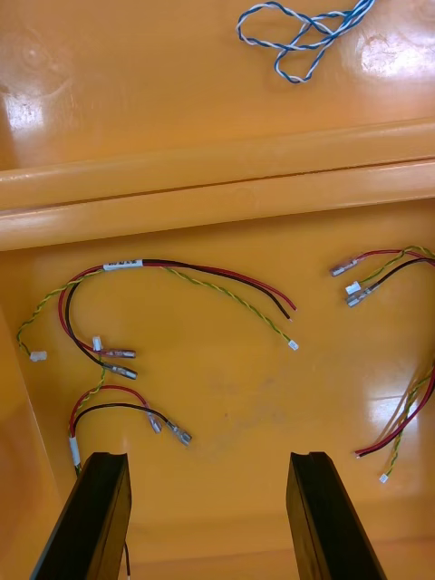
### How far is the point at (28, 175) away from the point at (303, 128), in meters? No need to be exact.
The distance is about 0.14 m.

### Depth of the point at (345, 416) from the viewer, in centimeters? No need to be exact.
About 25 cm.

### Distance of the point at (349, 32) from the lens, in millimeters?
About 182 mm from the camera.

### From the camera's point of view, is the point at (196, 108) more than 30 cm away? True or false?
false

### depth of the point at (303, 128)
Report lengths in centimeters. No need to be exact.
It's 20 cm away.

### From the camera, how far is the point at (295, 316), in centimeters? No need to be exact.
Its depth is about 23 cm.

